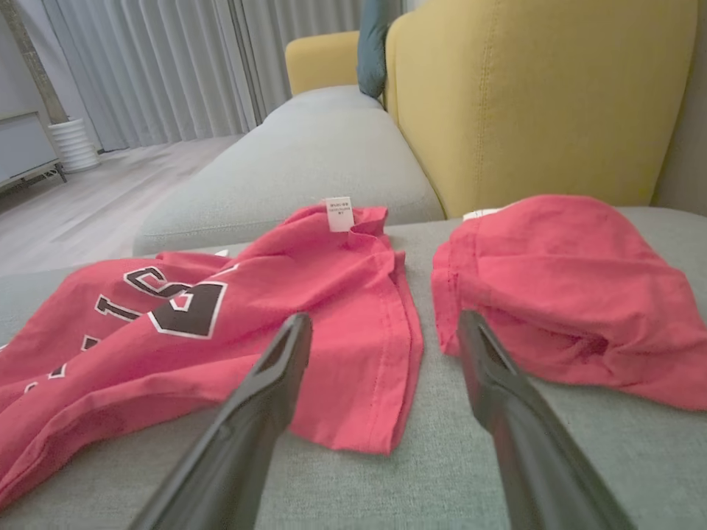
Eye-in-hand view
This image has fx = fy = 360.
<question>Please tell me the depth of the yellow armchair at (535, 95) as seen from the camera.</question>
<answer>roughly 468 millimetres</answer>
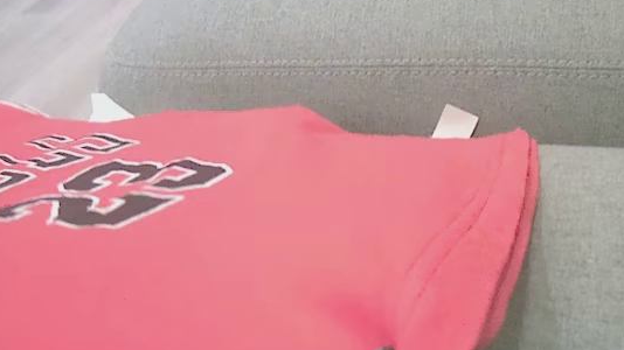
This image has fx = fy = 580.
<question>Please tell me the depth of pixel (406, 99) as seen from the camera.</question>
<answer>roughly 429 millimetres</answer>
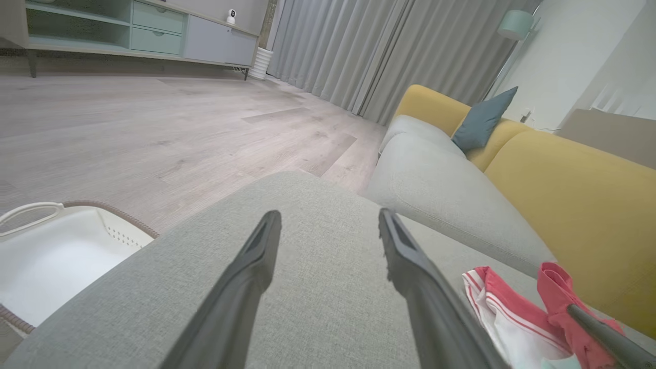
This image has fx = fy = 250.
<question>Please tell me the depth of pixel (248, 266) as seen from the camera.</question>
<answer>roughly 76 millimetres</answer>
